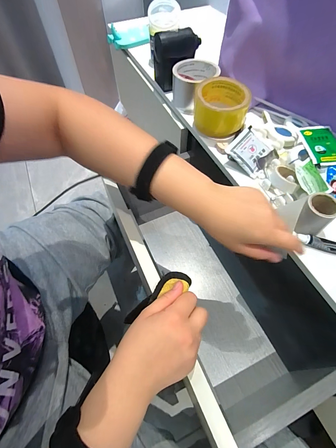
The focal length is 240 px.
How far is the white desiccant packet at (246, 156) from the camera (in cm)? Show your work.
Edges: (231, 142), (261, 170)
Real span ≈ 6.8 cm
Span in pixels = √((261 - 231)² + (170 - 142)²) = 41 px
Distance from the camera = focal length · real span / span in pixels = 240 · 6.8 / 41 = 39.8 cm
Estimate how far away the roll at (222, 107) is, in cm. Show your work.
Edges: (222, 76), (222, 138)
Real span ≈ 11.3 cm
Span in pixels = 138 - 76 = 62 px
Distance from the camera = focal length · real span / span in pixels = 240 · 11.3 / 62 = 43.7 cm
